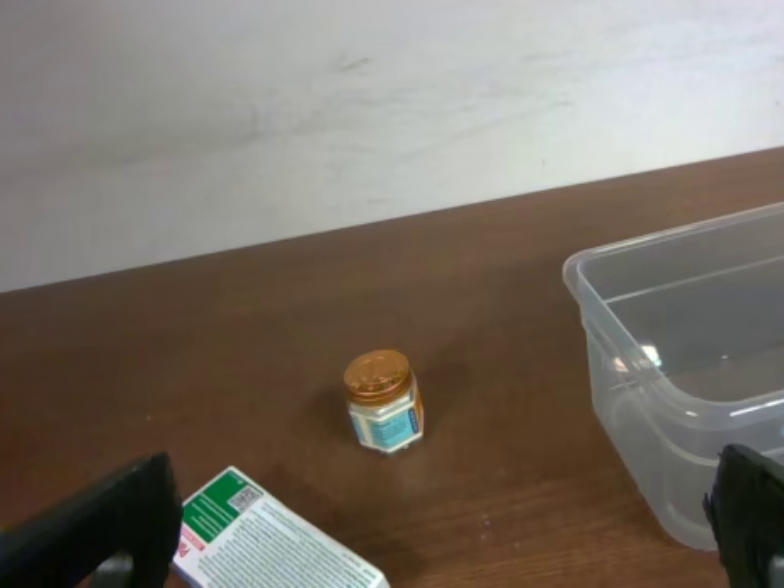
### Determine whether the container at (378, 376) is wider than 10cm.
no

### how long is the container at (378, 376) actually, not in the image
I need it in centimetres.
6.1cm

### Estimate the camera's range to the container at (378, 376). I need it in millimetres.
315mm

